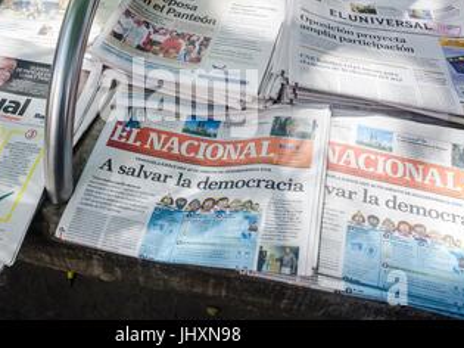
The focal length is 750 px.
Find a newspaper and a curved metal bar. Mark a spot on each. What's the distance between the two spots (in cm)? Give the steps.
Newspaper: at (204, 189), depth ≈ 98.3 cm
Curved metal bar: at (77, 50), depth ≈ 90.6 cm
Gap across the image ≈ 23.5 cm
Depth gap = 98.3 − 90.6 = 7.7 cm
Distance = √(gap across the image² + depth gap²) = √(23.5² + 7.7²) = 24.7 cm
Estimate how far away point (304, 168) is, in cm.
98.6
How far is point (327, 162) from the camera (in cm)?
99.3
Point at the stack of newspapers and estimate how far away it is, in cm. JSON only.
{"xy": [385, 52], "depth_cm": 112.6}
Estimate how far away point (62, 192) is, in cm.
95.0
